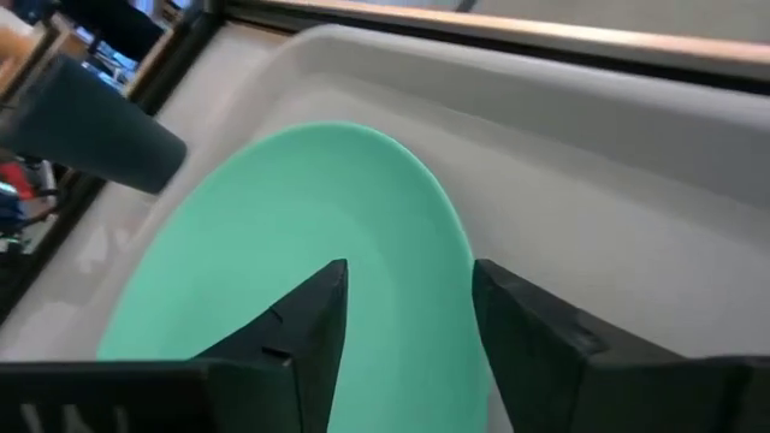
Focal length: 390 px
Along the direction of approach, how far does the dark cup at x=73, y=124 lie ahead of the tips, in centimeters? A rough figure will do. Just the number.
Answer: 18
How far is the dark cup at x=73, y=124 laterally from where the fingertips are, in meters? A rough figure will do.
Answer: left: 0.23
